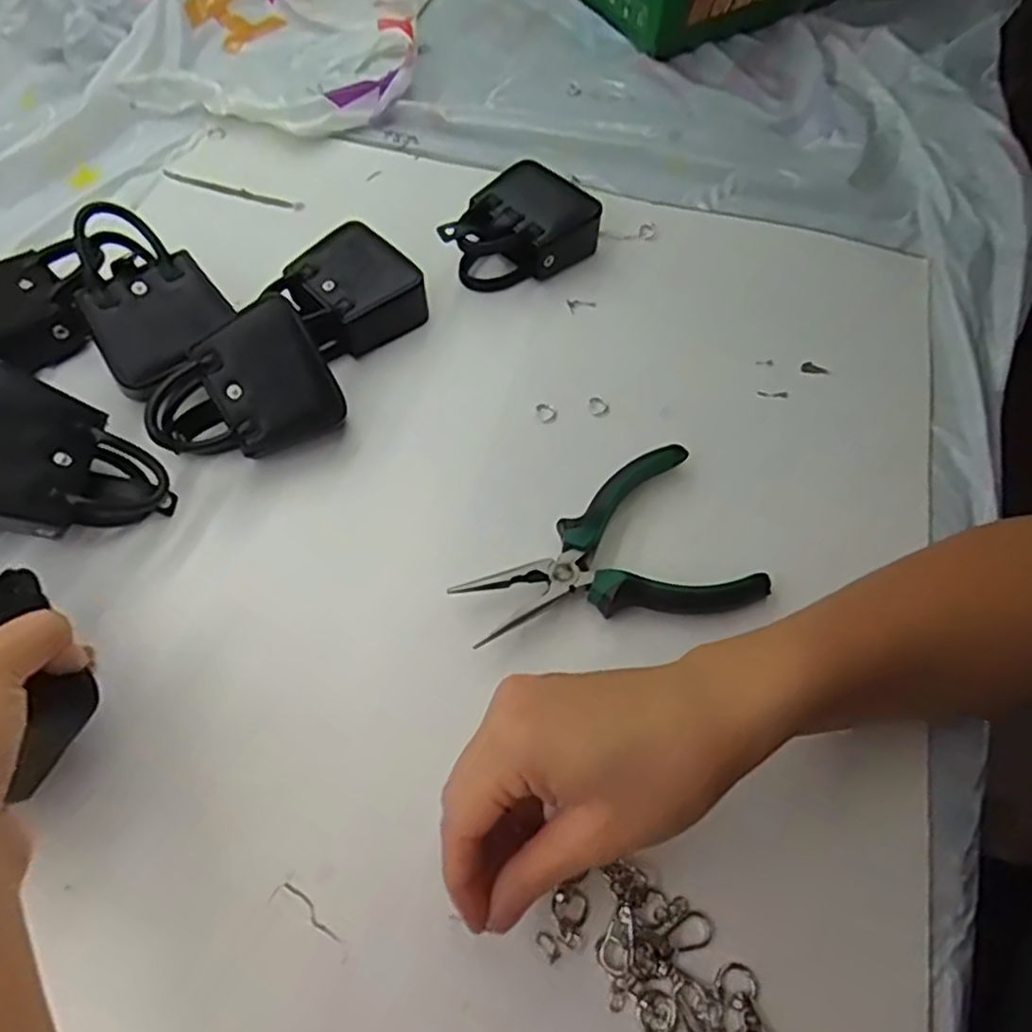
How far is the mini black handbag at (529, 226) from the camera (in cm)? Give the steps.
Edge pixels: (459, 277), (599, 201)
True size across the view: about 10.8 cm
Size in pixels = sqrt((599 - 459)^2 + (277 - 201)^2) = 159 px
Focal length: about 730 px
Distance from the camera = focal length * true size / size in pixels = 730 * 10.8 / 159 = 49.6 cm
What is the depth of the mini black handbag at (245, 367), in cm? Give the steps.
Edge pixels: (149, 437), (314, 343)
True size across the view: about 10.5 cm
Size in pixels = sqrt((314 - 149)^2 + (437 - 343)^2) = 190 px
Distance from the camera = focal length * true size / size in pixels = 730 * 10.5 / 190 = 40.3 cm
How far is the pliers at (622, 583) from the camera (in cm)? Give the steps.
Edge pixels: (448, 594), (680, 444)
True size across the view: about 14.4 cm
Size in pixels = sqrt((680 - 448)^2 + (594 - 444)^2) = 276 px
Distance from the camera = focal length * true size / size in pixels = 730 * 14.4 / 276 = 38.1 cm
